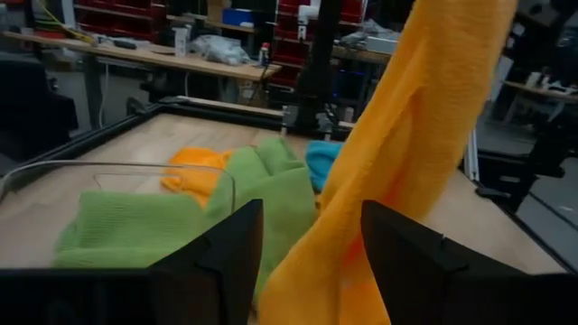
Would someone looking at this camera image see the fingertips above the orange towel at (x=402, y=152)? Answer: No.
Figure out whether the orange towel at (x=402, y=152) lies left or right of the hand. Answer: Right.
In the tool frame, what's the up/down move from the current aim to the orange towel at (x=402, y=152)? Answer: Up by 20mm.
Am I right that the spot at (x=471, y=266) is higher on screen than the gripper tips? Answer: No.
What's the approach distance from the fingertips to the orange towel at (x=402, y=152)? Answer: 15mm.
